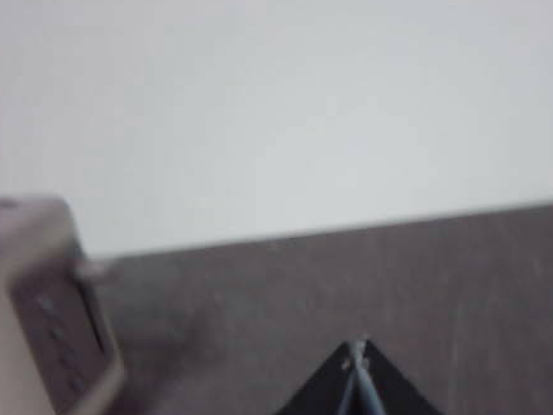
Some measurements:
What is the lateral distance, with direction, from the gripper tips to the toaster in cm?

Left by 21 cm

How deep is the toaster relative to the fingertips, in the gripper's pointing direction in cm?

About 21 cm

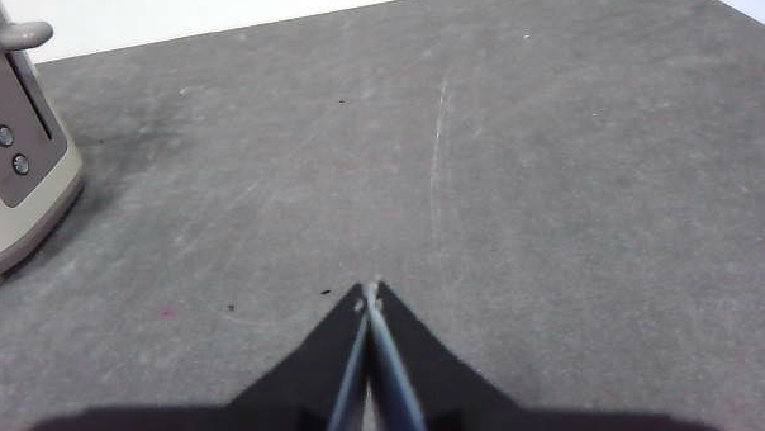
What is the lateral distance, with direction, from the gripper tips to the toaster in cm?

Left by 22 cm

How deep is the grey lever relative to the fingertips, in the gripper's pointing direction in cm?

About 25 cm

